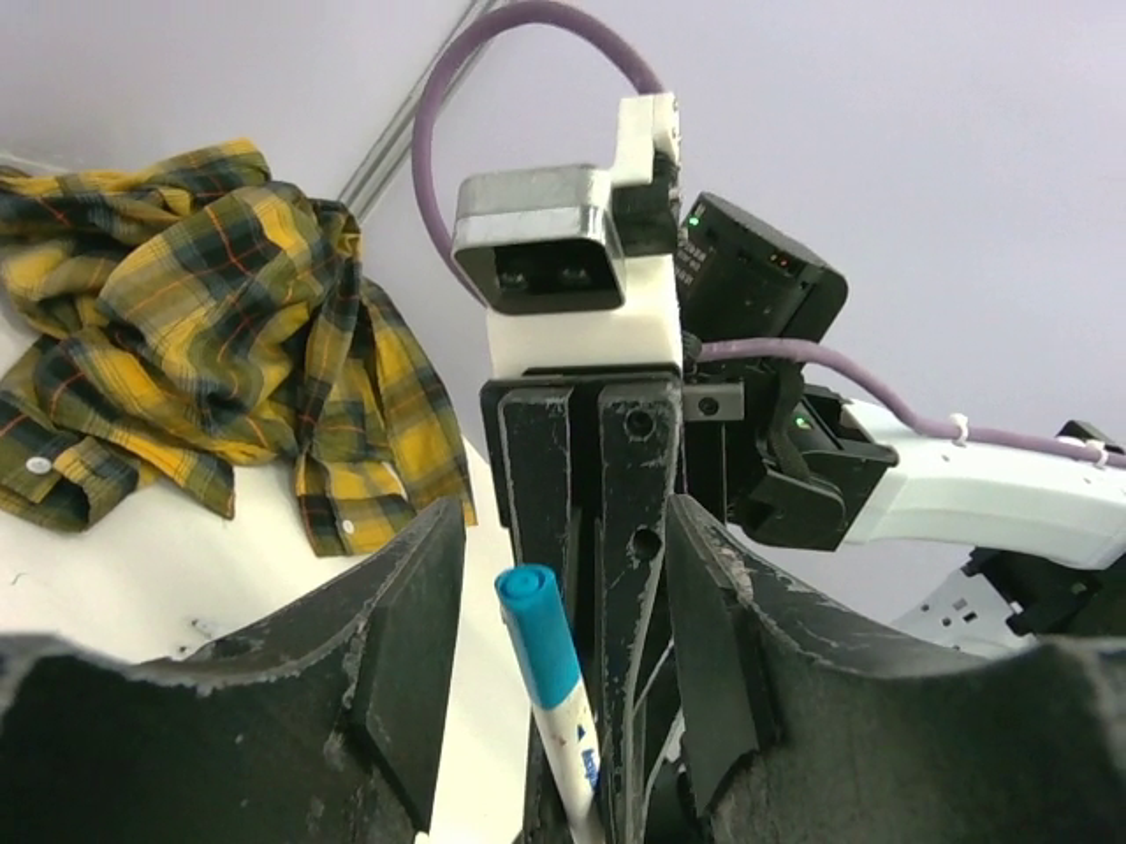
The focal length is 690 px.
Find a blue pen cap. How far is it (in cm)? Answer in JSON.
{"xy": [530, 596], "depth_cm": 12.7}
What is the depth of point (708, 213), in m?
0.255
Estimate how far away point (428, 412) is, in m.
0.694
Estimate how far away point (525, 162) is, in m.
0.851
